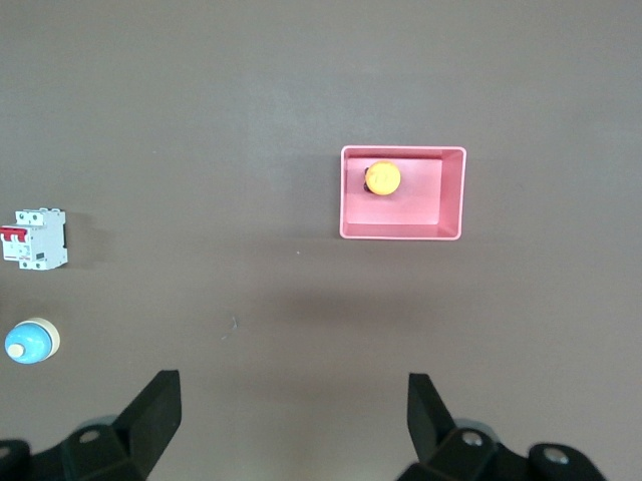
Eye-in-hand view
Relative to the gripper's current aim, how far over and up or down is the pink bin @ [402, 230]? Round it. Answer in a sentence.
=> Move 5 inches to the right and 1 inch up to align with the pink bin @ [402, 230].
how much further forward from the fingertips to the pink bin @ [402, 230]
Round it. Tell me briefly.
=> 13 inches from the fingertips.
